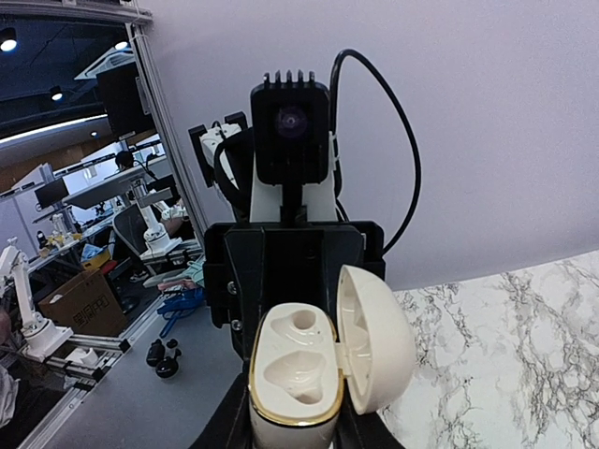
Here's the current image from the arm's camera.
### Is the spot at pixel <319, 95> more distant from the camera than 240 mm? Reply YES or NO.
NO

### Who's farther from the camera here, the spot at pixel <295, 293> or the spot at pixel <356, 95>? Tell me briefly.
The spot at pixel <356, 95> is farther.

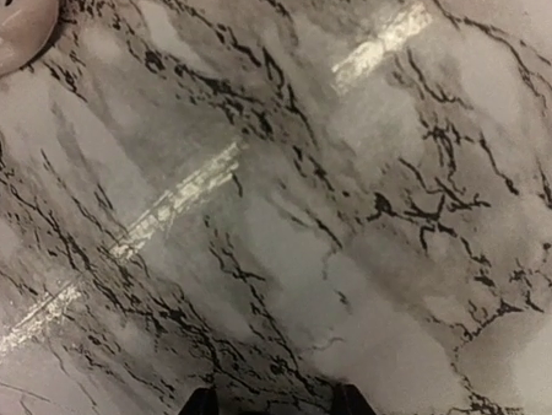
### Is the spot at pixel <469, 395> more distant from the camera than 40 mm? Reply YES or NO.
YES

### Who's farther from the camera here, the spot at pixel <295, 366> or the spot at pixel <472, 4>? Tell me briefly.
The spot at pixel <295, 366> is farther.

